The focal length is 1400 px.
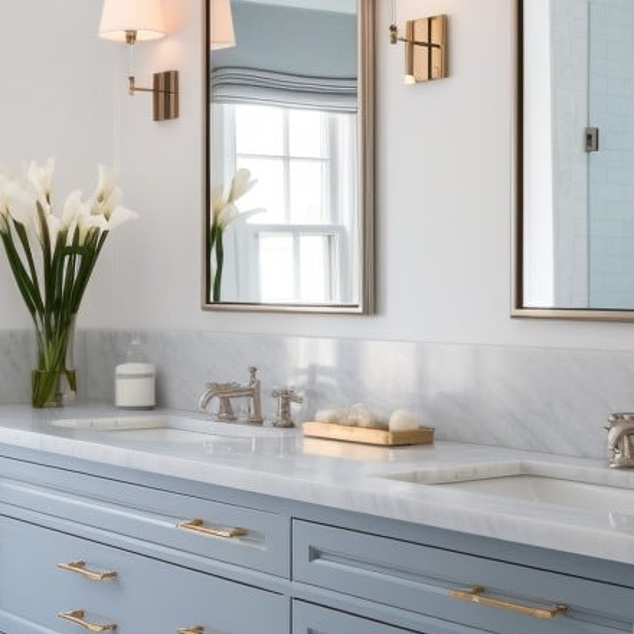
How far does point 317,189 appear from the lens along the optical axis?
3229 millimetres

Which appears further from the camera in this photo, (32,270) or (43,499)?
(32,270)

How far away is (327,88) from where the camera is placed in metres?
3.19

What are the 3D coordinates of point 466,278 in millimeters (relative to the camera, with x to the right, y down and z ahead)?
(301, -76, 2889)

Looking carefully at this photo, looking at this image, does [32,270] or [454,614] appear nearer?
[454,614]

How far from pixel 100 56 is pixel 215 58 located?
579mm

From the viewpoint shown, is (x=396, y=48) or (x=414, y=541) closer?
(x=414, y=541)

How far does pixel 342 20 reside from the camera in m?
3.15

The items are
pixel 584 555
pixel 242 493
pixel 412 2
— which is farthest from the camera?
pixel 412 2

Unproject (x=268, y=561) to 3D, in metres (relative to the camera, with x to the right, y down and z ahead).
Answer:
(-0.08, 0.42, 2.40)

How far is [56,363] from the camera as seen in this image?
12.1 feet

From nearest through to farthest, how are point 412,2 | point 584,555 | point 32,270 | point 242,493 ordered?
point 584,555 → point 242,493 → point 412,2 → point 32,270

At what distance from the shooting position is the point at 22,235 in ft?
12.0

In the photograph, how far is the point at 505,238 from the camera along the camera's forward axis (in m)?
2.80

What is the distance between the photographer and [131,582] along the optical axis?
275cm

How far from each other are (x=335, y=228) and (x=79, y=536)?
2.95ft

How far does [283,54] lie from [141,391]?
948 mm

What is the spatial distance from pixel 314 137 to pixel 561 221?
2.50ft

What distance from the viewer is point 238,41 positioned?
11.5ft

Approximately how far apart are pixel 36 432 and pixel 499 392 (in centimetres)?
101

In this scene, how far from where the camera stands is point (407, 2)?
302cm

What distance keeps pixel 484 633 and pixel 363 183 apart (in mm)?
1328

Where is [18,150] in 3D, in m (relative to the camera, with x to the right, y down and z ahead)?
(-0.83, -0.46, 3.86)
